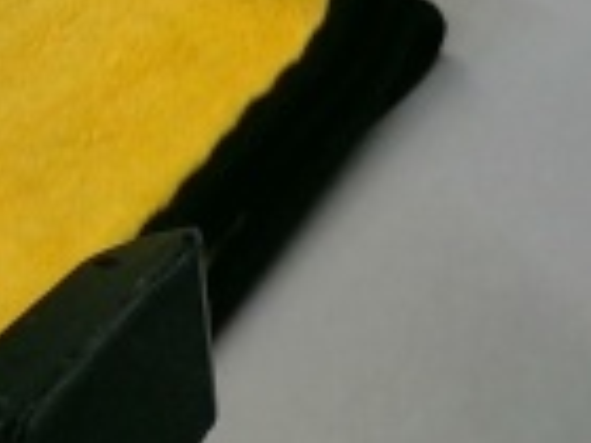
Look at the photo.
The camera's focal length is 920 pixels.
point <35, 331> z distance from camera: 8 cm
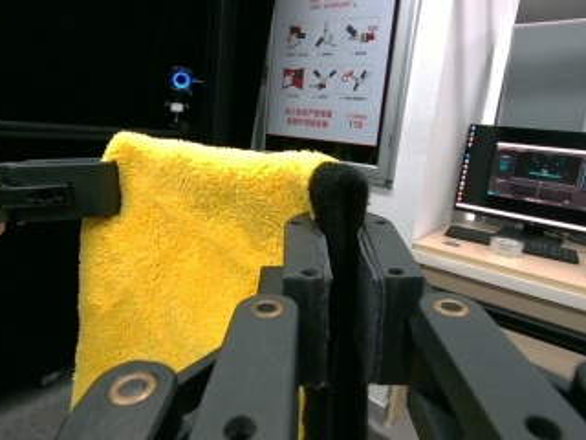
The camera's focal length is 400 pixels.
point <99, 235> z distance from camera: 18 cm
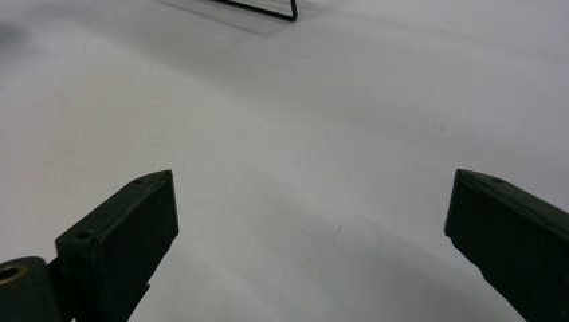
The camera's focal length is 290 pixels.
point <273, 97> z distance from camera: 19 cm
